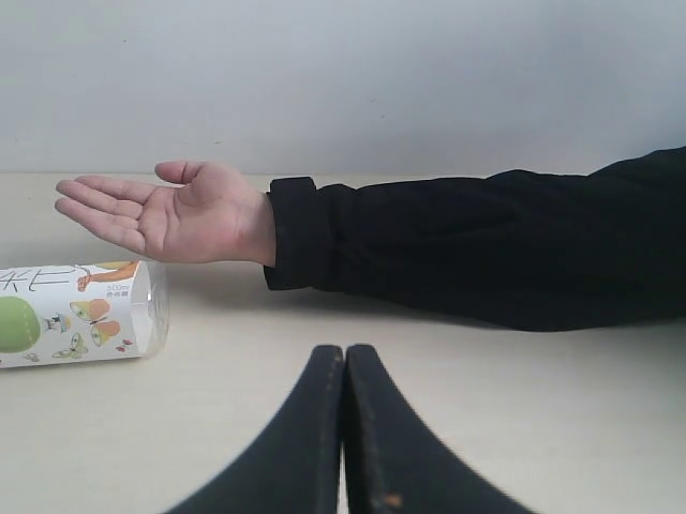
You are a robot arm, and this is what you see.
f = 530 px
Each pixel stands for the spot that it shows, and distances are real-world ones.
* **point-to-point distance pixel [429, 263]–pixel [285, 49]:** 33.7 cm
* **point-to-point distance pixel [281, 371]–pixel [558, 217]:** 22.3 cm
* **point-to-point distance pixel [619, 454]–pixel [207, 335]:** 29.0 cm
